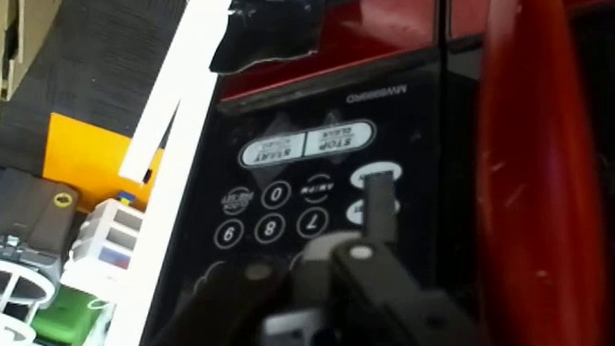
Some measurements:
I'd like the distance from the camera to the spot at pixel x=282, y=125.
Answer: Looks like 238 mm.
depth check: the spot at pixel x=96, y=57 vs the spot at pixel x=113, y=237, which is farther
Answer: The spot at pixel x=113, y=237, by depth.
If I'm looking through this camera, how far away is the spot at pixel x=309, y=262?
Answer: It's about 130 mm away.
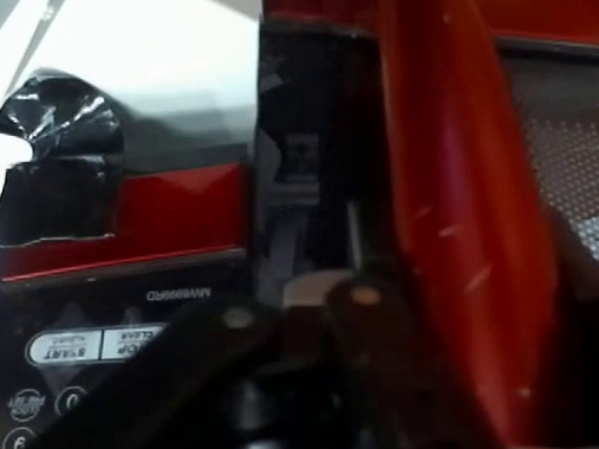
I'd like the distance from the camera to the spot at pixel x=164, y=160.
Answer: Looks like 363 mm.
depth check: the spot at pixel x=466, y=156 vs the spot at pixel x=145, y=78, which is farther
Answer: The spot at pixel x=145, y=78, by depth.
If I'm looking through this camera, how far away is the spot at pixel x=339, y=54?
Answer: It's about 216 mm away.
